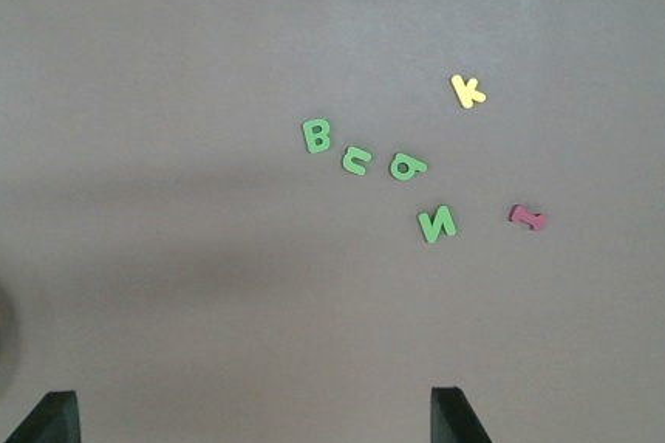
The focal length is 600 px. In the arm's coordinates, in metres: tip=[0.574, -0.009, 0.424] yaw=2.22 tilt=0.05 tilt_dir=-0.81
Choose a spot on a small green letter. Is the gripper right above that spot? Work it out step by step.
Small green letter: pixel (441, 220)
Spot straight below the gripper: (303, 188)
Gap right in the image ~ 0.135 m
Gap up in the image ~ -0.032 m
Image right, in the arm's axes = (cos(yaw), sin(yaw)) = (cos(2.22), sin(2.22)) = (-0.605, 0.797)
Image up, in the arm's axes = (-sin(yaw), cos(yaw)) = (-0.797, -0.605)
Move = gap right * image right + gap up * image up = 0.135 * (-0.605, 0.797) + (-0.032) * (-0.797, -0.605) = (-0.056, 0.127) m
New position = tip + move = (0.574, -0.009) + (-0.056, 0.127) = (0.518, 0.118) m
Distance to move = sqrt((-0.056)**2 + 0.127**2) = 0.139 m
Lined up (within 0.02 m)? 0.139 >= 0.02, so no
